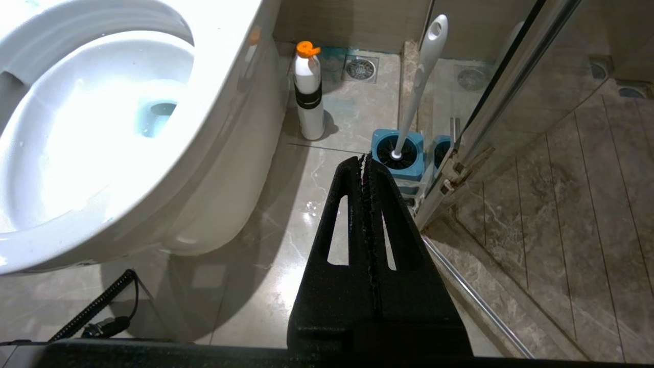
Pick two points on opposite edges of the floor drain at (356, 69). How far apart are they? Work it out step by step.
Actual size ≈ 8.3 cm
Edges: (346, 69), (374, 69)
Apparent size = 374 - 346 = 28 px
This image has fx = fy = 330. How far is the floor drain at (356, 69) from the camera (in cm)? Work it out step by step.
Distance from the camera = focal length · actual size / apparent size = 330 · 8.3 / 28 = 97.8 cm
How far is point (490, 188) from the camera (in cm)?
77.6
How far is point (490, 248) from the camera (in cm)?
70.3
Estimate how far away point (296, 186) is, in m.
0.802
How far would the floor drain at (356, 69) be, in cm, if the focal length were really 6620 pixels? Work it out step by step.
Distance from the camera = focal length · actual size / apparent size = 6620 · 8.3 / 28 = 1962.4 cm
